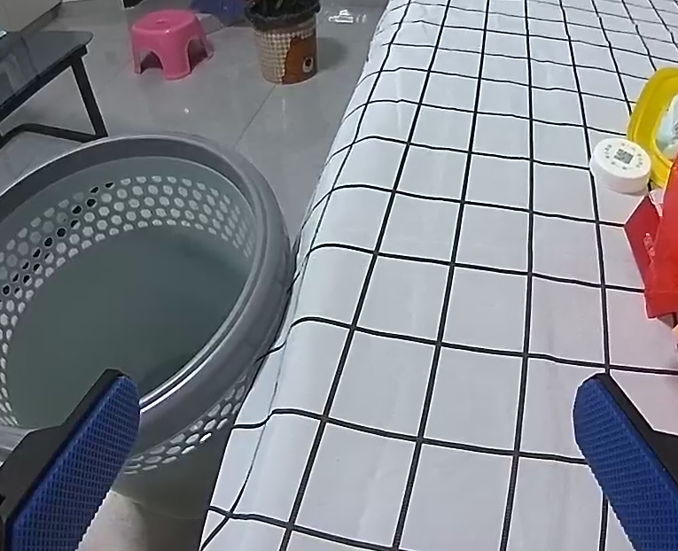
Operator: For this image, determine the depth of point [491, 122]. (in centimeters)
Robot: 34.1 cm
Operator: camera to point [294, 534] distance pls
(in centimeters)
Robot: 18.6 cm
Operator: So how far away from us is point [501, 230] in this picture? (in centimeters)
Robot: 27.7 cm
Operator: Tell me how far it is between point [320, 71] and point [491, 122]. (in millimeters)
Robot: 1632 mm
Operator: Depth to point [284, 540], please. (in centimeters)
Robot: 18.5 cm
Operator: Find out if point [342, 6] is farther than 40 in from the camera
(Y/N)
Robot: Y
